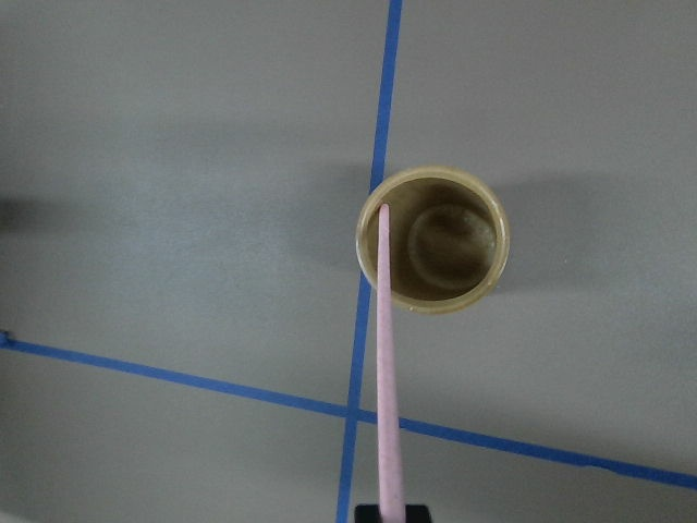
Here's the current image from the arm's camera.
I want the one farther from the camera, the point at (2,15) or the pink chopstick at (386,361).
The point at (2,15)
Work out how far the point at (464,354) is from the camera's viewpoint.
0.398 m
